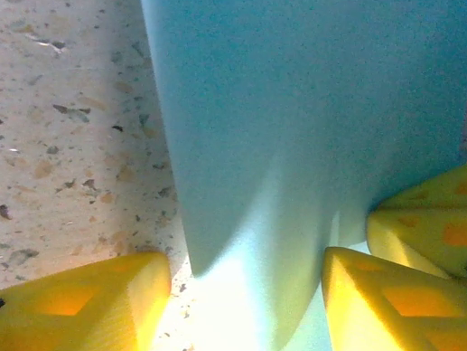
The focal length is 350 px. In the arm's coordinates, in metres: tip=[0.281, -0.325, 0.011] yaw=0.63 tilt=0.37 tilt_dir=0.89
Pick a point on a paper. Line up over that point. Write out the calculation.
Paper: pixel (307, 55)
Going straight down, the gripper lands at: (238, 263)
Offset right in the image ≈ 0.016 m
Offset up in the image ≈ 0.054 m
Image right, in the arm's axes = (cos(yaw), sin(yaw)) = (cos(0.63), sin(0.63)) = (0.808, 0.589)
Image up, in the arm's axes = (-sin(yaw), cos(yaw)) = (-0.589, 0.808)
Move = offset right * image right + offset up * image up = 0.016 * (0.808, 0.589) + 0.054 * (-0.589, 0.808) = (-0.019, 0.053) m
Goal = tip + move = (0.281, -0.325) + (-0.019, 0.053) = (0.262, -0.272) m
Length of the move = sqrt((-0.019)^2 + 0.053^2) = 0.056 m
Already lined up (within 0.02 m)? 0.056 >= 0.02, so no
